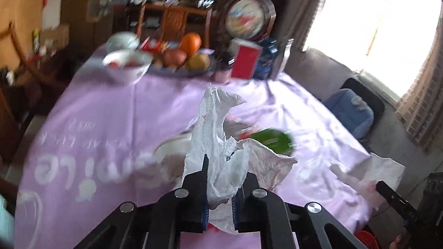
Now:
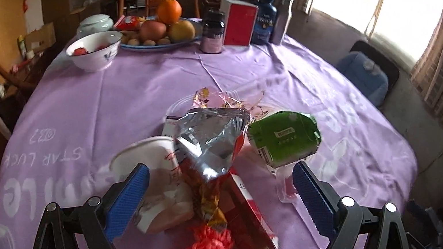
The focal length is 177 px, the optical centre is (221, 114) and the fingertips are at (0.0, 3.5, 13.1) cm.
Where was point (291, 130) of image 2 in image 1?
[273, 140]
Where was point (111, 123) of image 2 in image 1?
[146, 125]
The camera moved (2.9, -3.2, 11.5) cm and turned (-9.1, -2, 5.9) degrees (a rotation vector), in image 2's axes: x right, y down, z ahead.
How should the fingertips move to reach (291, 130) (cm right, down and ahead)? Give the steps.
Same point in image 1: (273, 140)
Lens distortion: small
With the camera's turn undone = (273, 140) rotated by (9.1, 2, -5.9) degrees = (280, 106)
Disparity in y = 106 - 130 = -24 px
Pixels from centre = 106 - 114 = -8 px
Depth = (focal length * move down - pixels from centre * move ahead) / disparity = (177 * (-3.2) - (-8) * 11.5) / (-24) = (-566.4 - (-92)) / (-24) = -474.4 / (-24) = 19.8 cm
Right of the camera ~ 8.3 cm
Down from the camera ~ 1.9 cm
Offset = (right, down, depth) - fingertips = (8.3, 1.9, 19.8) - (0.0, 3.5, 13.1) = (8.3, -1.6, 6.7) cm
Between the fingers? no
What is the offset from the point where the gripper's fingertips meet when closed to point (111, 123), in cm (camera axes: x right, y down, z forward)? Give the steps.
Same point in image 1: (146, 125)
Lens distortion: too large to triangulate
Depth by eye ~ 24.2 cm
Right of the camera ~ -17.5 cm
Down from the camera ~ 1.5 cm
Offset = (right, down, depth) - fingertips = (-17.5, 1.5, 24.2) - (0.0, 3.5, 13.1) = (-17.5, -2.0, 11.1) cm
Between the fingers? no
